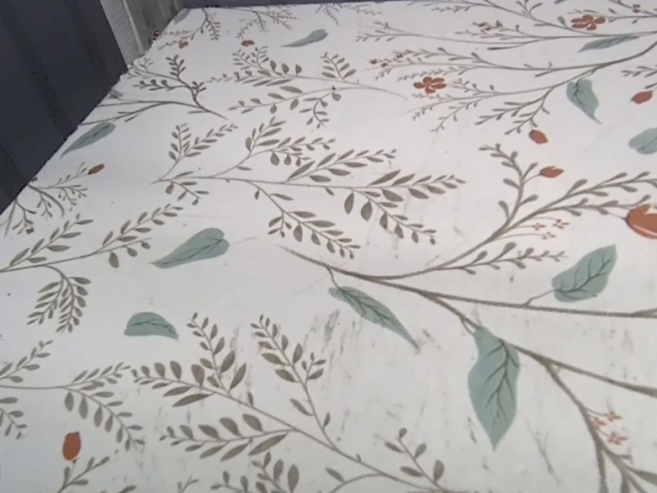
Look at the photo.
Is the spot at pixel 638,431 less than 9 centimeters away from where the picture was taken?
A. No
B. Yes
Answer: A. No
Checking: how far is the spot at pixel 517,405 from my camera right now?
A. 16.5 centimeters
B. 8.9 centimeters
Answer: A. 16.5 centimeters
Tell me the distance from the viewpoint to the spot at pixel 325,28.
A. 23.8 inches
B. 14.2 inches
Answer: B. 14.2 inches
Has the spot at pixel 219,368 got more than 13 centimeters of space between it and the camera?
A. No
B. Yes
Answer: B. Yes
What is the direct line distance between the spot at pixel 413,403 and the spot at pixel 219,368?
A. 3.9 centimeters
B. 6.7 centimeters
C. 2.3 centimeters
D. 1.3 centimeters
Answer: B. 6.7 centimeters
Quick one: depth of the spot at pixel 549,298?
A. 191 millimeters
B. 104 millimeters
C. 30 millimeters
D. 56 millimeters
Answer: A. 191 millimeters
